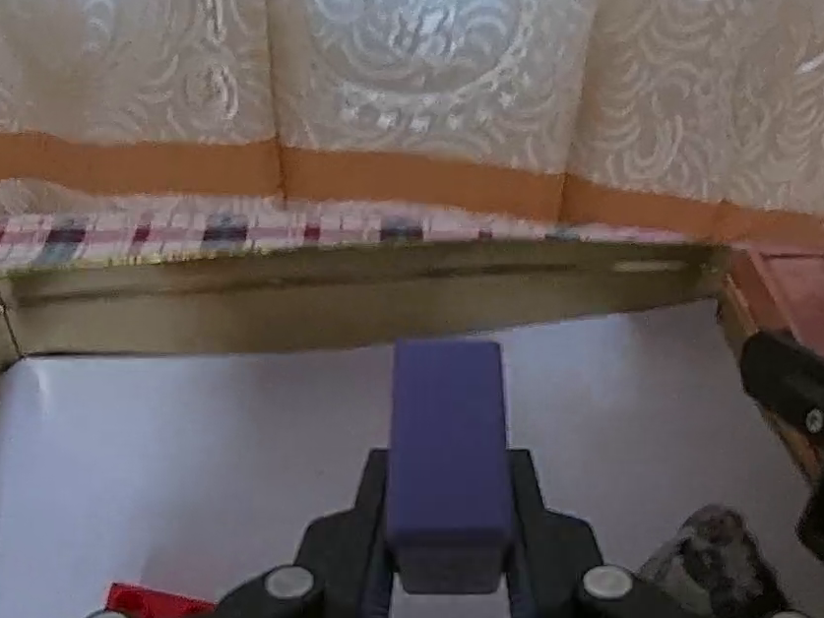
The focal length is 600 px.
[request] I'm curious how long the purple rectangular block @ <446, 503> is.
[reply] 4.6 cm.
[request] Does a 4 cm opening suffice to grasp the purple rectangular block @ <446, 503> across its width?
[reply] Yes.
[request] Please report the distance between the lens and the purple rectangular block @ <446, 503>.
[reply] 9.0 cm.
